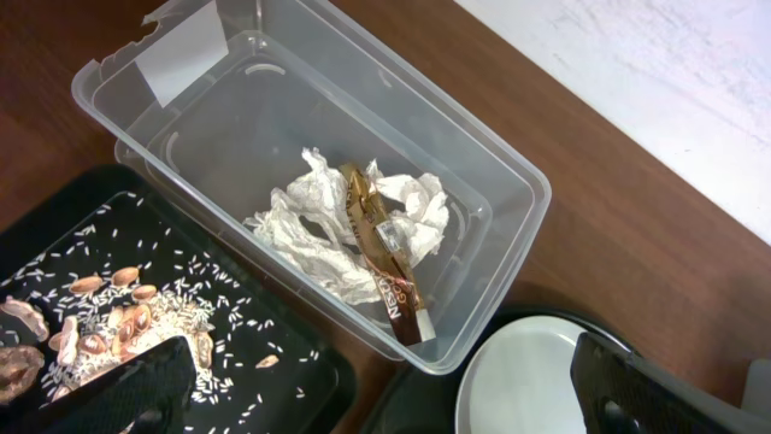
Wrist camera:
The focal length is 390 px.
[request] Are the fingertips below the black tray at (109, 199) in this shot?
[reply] yes
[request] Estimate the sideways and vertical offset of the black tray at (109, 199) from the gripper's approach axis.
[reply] left: 23.4 centimeters / down: 5.8 centimeters
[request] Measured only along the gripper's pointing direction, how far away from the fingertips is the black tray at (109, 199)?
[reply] 23.0 centimeters
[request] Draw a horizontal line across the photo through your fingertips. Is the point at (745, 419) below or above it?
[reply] below
